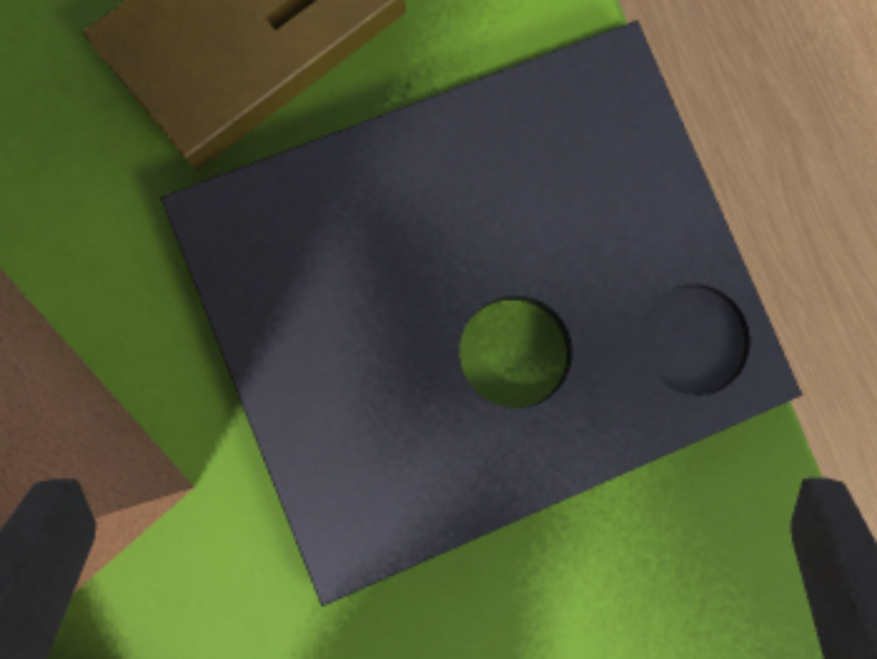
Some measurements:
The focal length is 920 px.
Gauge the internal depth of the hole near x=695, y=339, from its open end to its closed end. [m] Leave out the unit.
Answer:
0.004
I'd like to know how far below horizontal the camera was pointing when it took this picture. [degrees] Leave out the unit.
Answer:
84
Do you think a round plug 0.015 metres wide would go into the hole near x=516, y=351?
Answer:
yes
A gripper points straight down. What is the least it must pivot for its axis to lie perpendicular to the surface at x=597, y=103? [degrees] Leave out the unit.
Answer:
0
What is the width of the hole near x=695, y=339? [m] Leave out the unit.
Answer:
0.028
